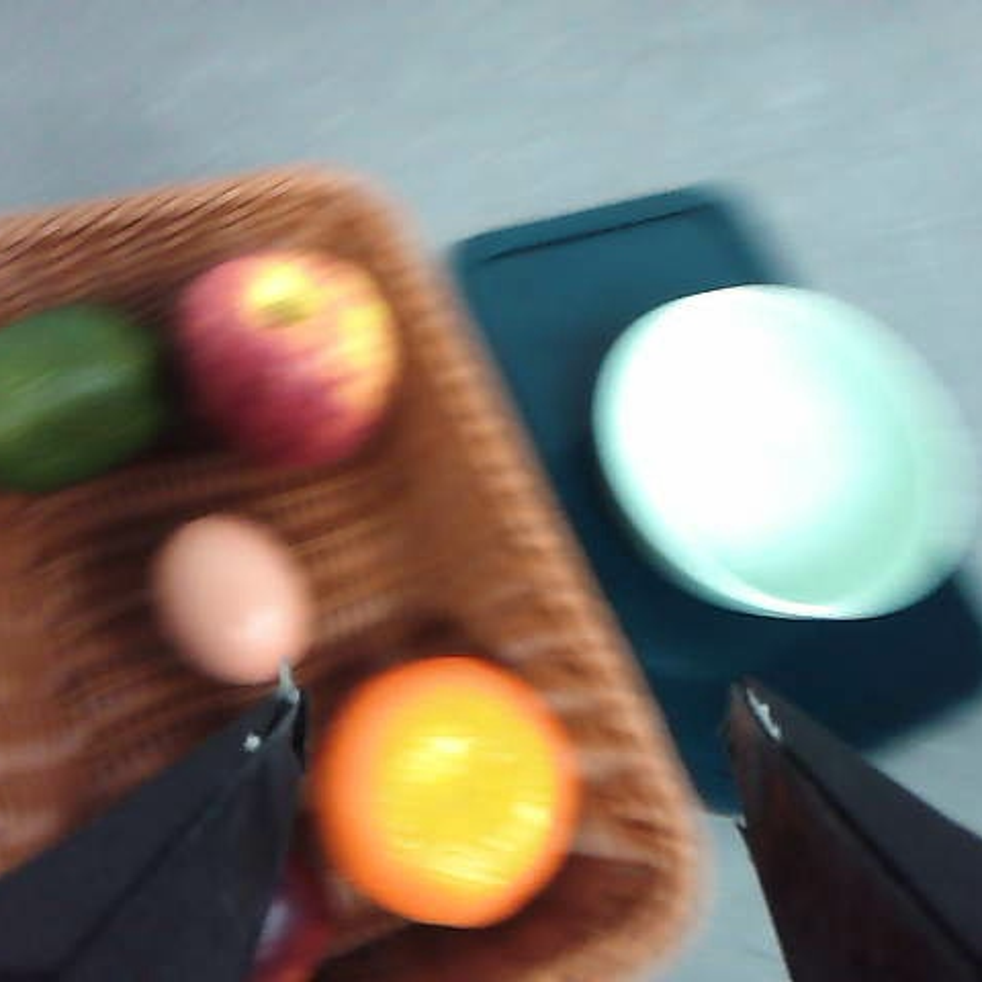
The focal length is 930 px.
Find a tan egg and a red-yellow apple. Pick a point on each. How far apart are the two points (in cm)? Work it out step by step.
Tan egg: pixel (228, 596), depth ≈ 30.2 cm
Red-yellow apple: pixel (287, 352), depth ≈ 30.5 cm
Gap across the image ≈ 8.2 cm
Depth gap = 30.5 − 30.2 = 0.3 cm
Straight-line distance = √(gap across the image² + depth gap²) = √(8.2² + 0.3²) = 8.2 cm
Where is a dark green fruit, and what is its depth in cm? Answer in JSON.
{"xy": [43, 395], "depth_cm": 30.1}
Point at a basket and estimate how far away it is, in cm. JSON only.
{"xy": [522, 553], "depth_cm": 32.1}
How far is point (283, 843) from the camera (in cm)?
11.5
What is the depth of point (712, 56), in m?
0.530
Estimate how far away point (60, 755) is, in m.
0.301
